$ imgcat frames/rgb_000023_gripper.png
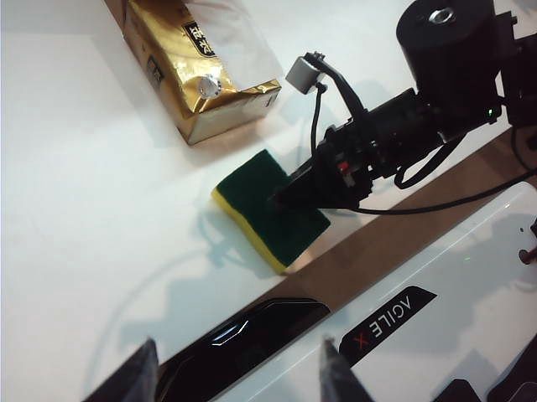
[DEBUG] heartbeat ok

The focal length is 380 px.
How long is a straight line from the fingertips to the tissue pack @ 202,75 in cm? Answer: 30.1 cm
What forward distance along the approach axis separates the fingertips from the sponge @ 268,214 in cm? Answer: 24.8 cm
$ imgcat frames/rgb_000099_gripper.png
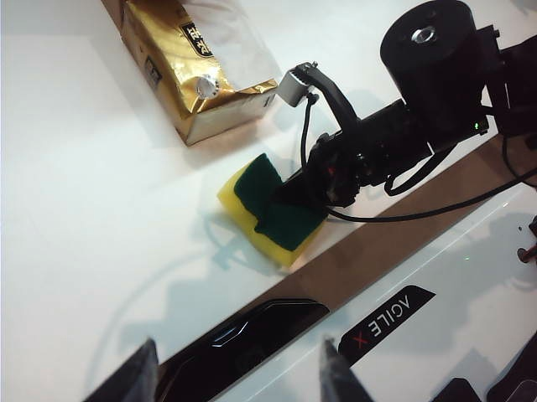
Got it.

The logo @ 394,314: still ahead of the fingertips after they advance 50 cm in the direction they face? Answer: No
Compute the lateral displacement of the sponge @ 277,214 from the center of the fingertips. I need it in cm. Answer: Right 0.8 cm
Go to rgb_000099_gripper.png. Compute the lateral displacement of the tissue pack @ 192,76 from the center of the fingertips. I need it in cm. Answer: Left 6.9 cm
